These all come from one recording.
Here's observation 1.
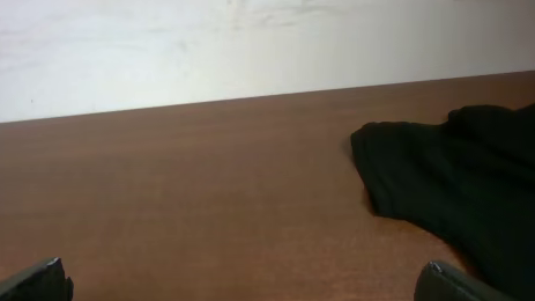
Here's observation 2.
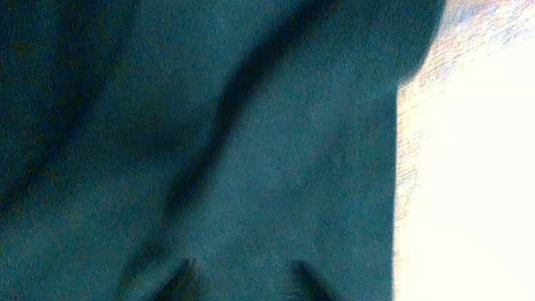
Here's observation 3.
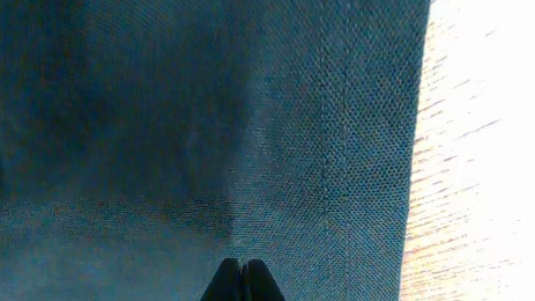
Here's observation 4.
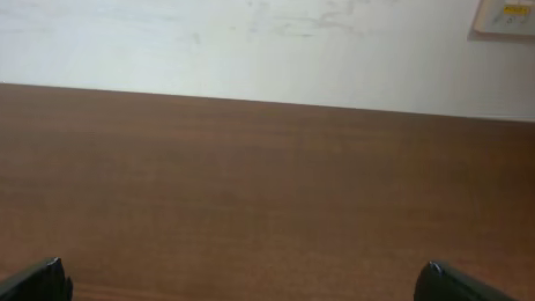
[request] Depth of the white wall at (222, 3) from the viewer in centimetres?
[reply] It's about 54.4 centimetres away.
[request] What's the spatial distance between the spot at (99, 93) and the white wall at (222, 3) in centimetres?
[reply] Estimated: 24.7 centimetres.
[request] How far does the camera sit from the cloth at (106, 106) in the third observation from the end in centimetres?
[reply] It's roughly 17.6 centimetres from the lens.
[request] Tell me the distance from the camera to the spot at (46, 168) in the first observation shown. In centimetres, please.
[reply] Estimated at 47.2 centimetres.
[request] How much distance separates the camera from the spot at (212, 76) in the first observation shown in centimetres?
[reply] 60.3 centimetres.
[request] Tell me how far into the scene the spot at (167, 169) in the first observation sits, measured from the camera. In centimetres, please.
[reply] That's 45.8 centimetres.
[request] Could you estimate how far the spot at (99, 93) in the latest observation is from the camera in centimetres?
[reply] 59.3 centimetres from the camera.
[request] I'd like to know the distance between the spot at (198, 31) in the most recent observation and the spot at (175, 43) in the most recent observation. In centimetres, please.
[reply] ~4.3 centimetres
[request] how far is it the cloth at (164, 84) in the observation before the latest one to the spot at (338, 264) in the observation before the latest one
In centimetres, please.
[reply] About 7.2 centimetres apart.
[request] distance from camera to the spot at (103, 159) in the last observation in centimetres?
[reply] It's 43.4 centimetres away.
